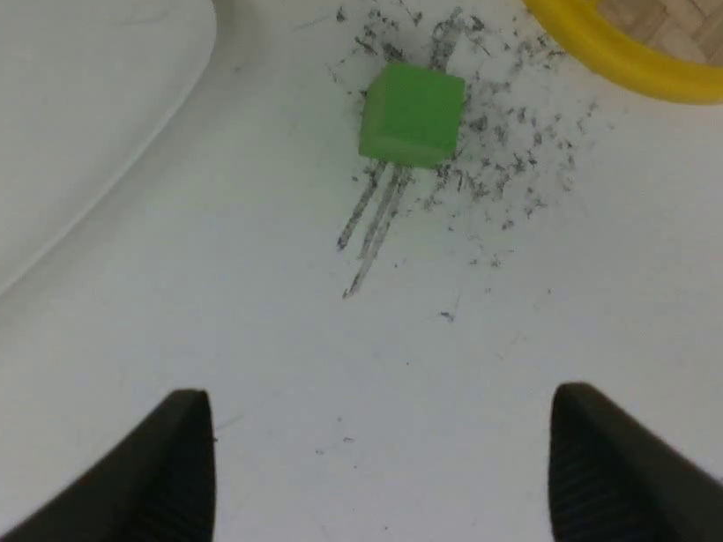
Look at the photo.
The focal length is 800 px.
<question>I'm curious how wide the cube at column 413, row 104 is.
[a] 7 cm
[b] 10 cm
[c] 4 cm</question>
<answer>[c] 4 cm</answer>
